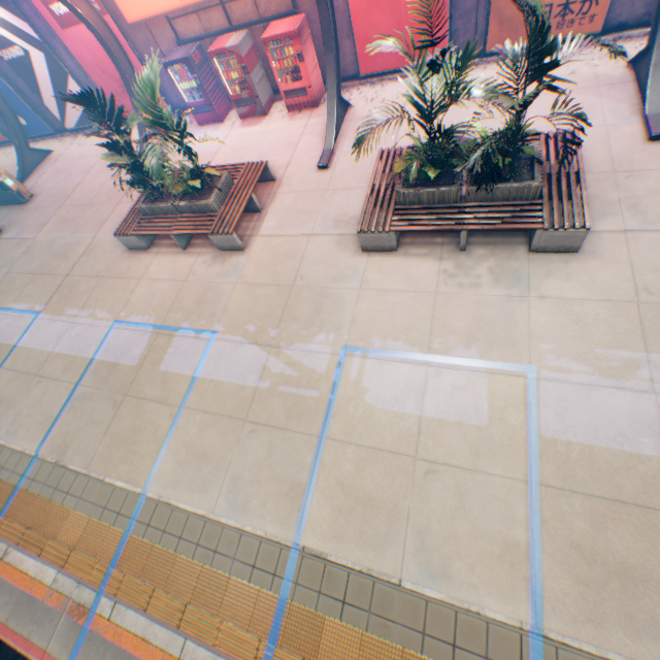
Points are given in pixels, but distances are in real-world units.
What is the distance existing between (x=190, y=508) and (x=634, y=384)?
702cm

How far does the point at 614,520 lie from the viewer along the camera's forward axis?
158 inches

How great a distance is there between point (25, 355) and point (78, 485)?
4496mm

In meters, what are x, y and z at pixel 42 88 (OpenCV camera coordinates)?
(-11.82, -9.96, 13.59)

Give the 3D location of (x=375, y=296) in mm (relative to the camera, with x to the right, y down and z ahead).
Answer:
(907, -663, 6523)

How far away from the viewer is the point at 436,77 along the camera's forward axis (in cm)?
546

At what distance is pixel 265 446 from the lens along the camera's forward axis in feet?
18.5

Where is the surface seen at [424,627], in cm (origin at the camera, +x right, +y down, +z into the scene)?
(115, 362, 402)

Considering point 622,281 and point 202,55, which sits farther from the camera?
point 202,55

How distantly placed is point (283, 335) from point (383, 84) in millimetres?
9032

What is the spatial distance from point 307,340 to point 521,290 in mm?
3943

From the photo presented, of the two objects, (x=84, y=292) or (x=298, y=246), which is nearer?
(x=298, y=246)

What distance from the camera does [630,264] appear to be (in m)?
5.48

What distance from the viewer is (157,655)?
4621 millimetres

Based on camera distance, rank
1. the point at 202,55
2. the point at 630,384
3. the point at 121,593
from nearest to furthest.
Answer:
the point at 630,384 < the point at 121,593 < the point at 202,55

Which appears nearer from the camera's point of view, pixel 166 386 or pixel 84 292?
pixel 166 386

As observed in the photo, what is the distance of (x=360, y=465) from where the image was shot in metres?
5.08

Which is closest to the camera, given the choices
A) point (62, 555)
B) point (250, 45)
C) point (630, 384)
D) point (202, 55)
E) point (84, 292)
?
point (630, 384)

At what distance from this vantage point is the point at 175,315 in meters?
7.79

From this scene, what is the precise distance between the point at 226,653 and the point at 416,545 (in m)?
2.91

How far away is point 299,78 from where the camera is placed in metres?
10.1

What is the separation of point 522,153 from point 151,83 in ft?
24.3

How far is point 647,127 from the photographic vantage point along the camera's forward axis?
6.62m
